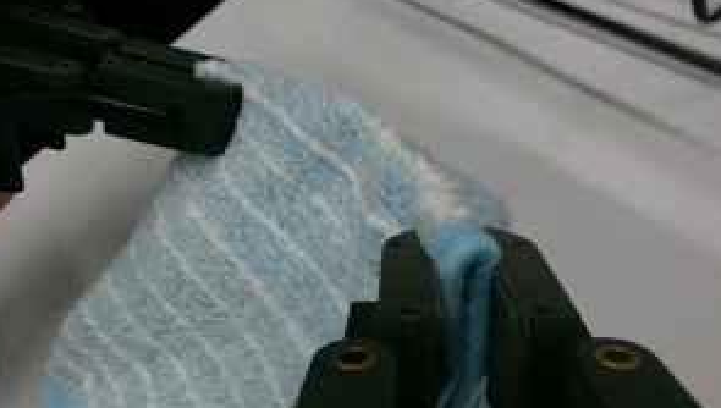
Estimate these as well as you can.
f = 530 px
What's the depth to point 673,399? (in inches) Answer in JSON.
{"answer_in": 2.2}

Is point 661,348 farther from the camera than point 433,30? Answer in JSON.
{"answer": false}

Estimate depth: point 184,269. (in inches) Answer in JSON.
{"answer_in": 7.1}

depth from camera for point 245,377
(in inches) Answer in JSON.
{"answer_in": 6.1}

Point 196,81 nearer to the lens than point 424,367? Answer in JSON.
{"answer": false}

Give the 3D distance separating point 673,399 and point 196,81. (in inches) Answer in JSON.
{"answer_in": 6.3}

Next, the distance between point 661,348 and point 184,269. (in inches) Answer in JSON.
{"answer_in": 5.7}

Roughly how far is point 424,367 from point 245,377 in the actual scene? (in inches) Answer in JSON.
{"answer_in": 3.8}

